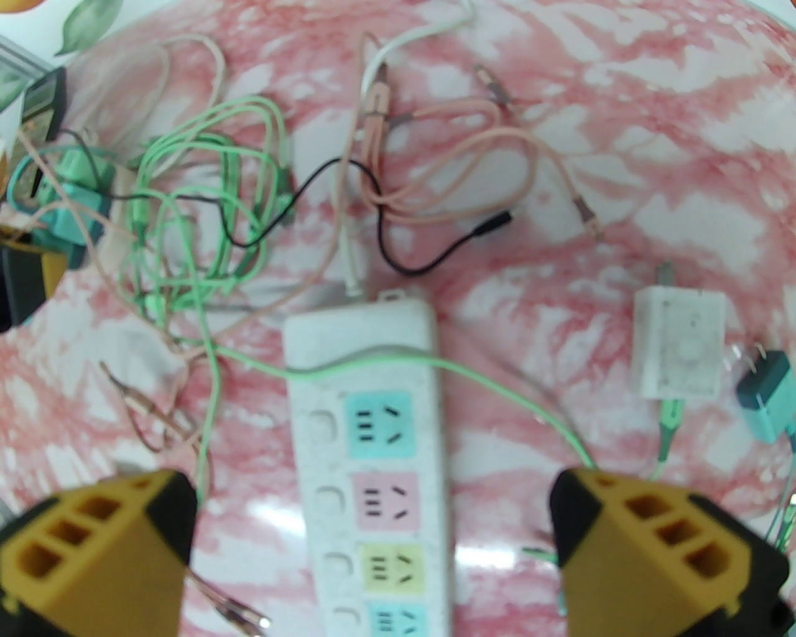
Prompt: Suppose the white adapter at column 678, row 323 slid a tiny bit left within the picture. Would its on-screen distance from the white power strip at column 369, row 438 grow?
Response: No.

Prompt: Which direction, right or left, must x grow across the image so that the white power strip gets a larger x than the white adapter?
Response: Left.

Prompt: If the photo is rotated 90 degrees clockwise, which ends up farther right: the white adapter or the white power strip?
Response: The white adapter.

